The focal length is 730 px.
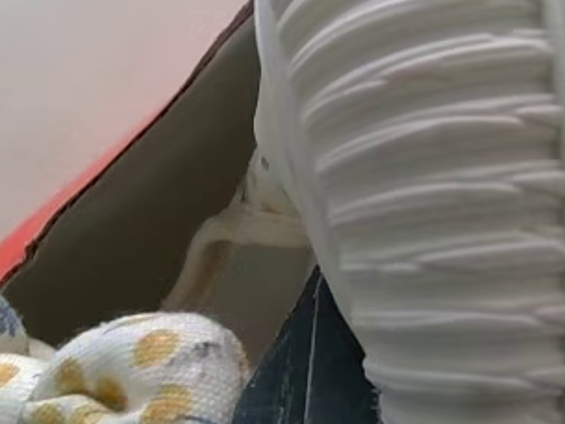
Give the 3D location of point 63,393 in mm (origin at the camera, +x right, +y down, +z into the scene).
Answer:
(-25, 21, 87)

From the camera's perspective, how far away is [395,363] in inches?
2.36

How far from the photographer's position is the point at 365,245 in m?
0.06

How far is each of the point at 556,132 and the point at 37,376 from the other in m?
0.07

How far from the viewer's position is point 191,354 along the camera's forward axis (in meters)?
0.08

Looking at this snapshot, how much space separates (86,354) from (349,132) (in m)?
0.04

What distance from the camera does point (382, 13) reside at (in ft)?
0.20

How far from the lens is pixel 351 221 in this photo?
6.1cm

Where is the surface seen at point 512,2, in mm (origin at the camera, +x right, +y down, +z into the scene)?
(18, -17, 57)

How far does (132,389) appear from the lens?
0.264ft

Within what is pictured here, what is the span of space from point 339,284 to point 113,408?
0.03 m

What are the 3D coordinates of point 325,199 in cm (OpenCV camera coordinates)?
(0.4, -0.1, 6.3)

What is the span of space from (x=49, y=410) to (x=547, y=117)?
6.4 cm

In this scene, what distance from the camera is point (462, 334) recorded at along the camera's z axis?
0.184ft

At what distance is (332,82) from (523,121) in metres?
0.02

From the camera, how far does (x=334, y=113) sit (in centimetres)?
6.2

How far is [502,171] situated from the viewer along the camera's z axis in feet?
0.18
